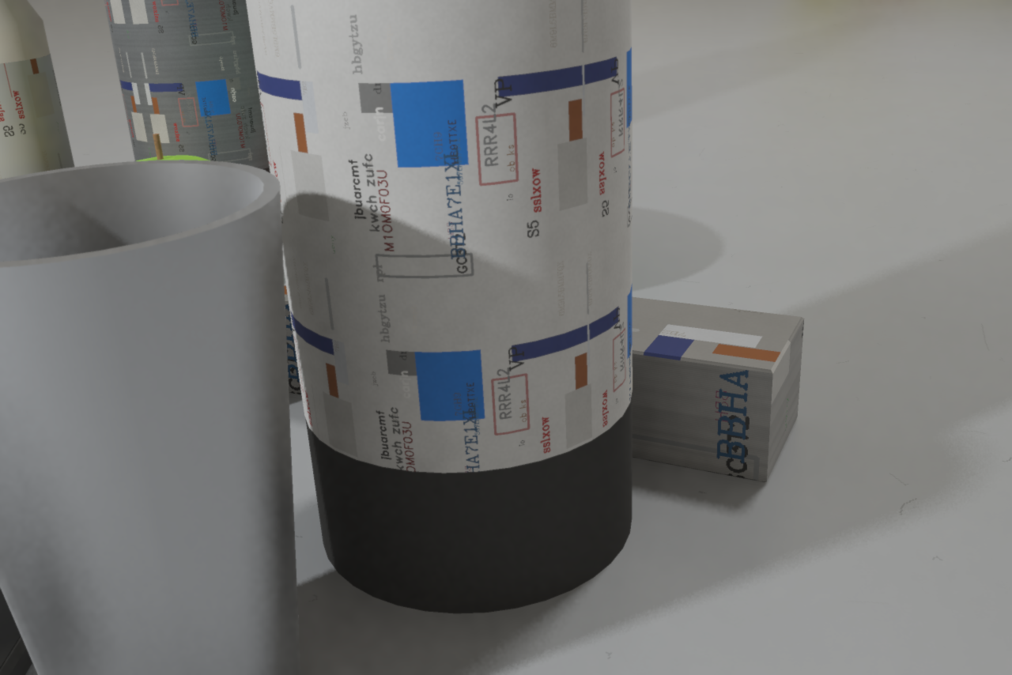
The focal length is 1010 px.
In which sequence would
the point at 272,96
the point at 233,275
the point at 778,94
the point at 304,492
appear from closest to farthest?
the point at 233,275
the point at 272,96
the point at 304,492
the point at 778,94

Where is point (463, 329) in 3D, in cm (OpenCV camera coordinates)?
(-0.9, -0.2, 22.0)

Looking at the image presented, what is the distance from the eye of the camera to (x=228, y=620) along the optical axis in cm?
19.1

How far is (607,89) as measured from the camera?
0.719ft

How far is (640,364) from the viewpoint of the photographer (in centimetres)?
30.2

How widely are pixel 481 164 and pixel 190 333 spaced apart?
7.2 centimetres

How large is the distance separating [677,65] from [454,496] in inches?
36.87

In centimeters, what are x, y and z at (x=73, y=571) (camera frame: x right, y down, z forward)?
(-7.5, 4.0, 17.5)

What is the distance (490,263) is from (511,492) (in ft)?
0.186

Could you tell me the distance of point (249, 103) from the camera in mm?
524

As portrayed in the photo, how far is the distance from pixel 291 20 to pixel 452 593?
0.137m

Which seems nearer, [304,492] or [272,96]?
[272,96]

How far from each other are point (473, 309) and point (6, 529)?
0.324 feet

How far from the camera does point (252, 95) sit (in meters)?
0.524

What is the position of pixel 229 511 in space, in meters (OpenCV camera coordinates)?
(-0.050, 0.032, 0.183)

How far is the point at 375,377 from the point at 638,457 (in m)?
0.114

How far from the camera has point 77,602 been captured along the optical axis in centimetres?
17.8

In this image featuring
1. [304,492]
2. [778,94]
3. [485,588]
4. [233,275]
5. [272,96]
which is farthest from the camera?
[778,94]

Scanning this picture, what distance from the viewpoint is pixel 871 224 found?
1.736 ft

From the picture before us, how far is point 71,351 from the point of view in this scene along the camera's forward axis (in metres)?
0.156

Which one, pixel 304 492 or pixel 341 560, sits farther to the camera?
pixel 304 492

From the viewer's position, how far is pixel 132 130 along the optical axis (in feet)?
1.757

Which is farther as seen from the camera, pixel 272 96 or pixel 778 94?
pixel 778 94
